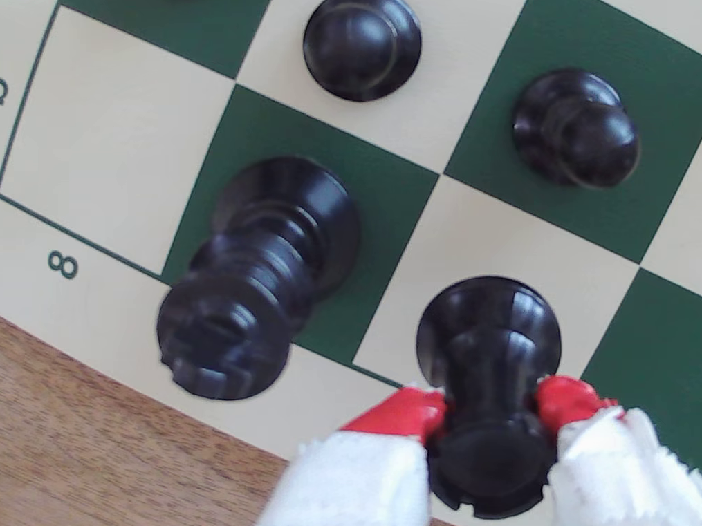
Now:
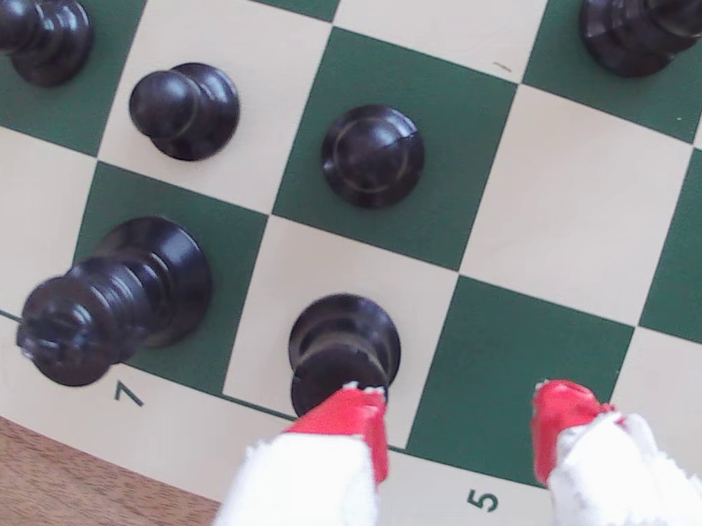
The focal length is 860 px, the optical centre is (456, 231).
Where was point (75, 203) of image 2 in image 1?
[201, 129]
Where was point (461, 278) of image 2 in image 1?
[641, 271]
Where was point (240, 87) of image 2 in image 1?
[423, 23]
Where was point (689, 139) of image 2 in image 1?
out of view
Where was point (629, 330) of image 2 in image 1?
out of view
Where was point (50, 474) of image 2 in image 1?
[126, 426]
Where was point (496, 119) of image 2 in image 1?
out of view
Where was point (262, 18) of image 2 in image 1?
out of view
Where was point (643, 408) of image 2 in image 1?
out of view
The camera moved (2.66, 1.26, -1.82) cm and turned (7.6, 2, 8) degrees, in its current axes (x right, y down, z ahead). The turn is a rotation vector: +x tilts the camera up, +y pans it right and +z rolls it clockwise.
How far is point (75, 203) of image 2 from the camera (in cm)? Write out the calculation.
In image 1: (201, 129)
Lens distortion: too large to triangulate
Depth by eye ≈ 15.0 cm
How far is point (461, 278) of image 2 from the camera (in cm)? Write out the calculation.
In image 1: (641, 271)
Lens distortion: small
With the camera's turn undone = (641, 271) rotated by (-7.6, -2, -8) degrees = (624, 361)
Parallax in x = 624 - 461 = 163 px
Pixels from centre = 624 - 456 = 168 px
Depth = (focal length × move right - pixels from centre × move ahead) / parallax = (860 × 2.66 - 168 × (-1.82)) / 163 = (2287.6 - (-305.76)) / 163 = 2593.36 / 163 = 15.9 cm
